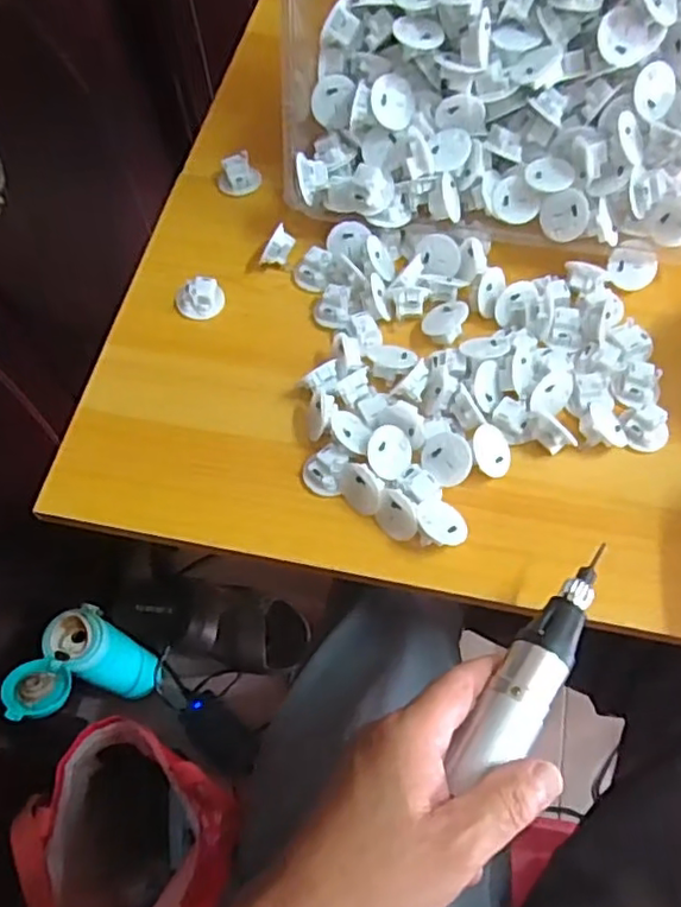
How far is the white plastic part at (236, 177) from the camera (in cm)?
54.1
